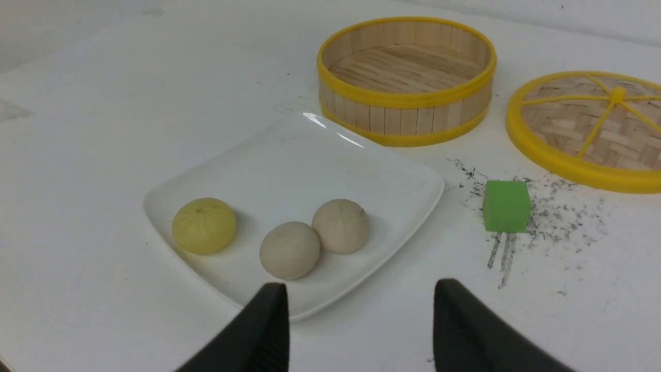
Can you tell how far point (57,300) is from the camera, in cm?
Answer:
40.9 cm.
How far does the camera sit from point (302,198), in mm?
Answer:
484 mm.
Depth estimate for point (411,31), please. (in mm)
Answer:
669 mm.
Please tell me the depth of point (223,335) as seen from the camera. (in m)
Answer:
0.089 m.
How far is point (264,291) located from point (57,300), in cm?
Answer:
38.6 cm.
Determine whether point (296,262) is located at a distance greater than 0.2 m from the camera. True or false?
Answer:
True.
